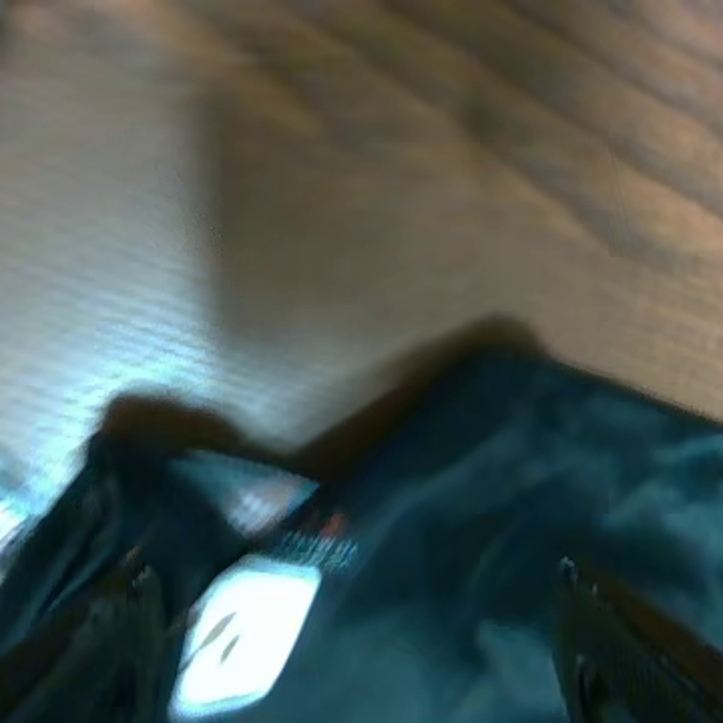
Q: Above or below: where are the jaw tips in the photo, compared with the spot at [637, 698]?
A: above
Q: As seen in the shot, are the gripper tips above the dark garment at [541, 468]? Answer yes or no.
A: no
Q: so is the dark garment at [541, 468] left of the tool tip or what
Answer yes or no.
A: no
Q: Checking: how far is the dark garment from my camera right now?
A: 175 mm
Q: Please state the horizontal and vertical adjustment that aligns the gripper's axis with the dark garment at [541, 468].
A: right: 50 mm, down: 30 mm
